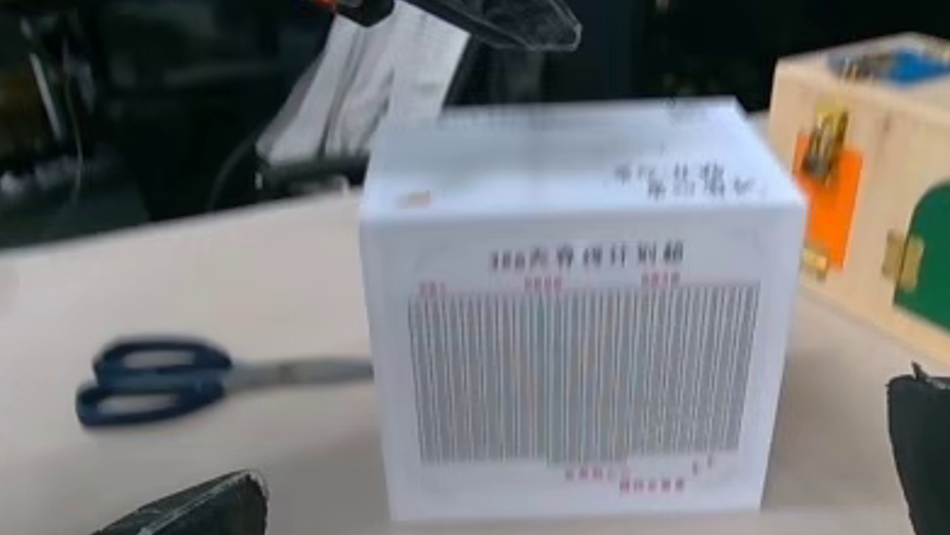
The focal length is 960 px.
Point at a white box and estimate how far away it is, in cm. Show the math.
Position in the image: (579, 268)
Edges: (370, 318), (792, 303)
Span in pixels = √((792 - 370)² + (318 - 303)²) = 422 px
Physical span ≈ 16.1 cm
Depth = focal length · physical span / span in pixels = 960 · 16.1 / 422 = 36.6 cm
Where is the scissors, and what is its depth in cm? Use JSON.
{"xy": [154, 380], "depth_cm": 49.4}
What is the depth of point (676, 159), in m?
0.384
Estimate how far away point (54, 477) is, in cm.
43.6
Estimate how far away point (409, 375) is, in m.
0.382
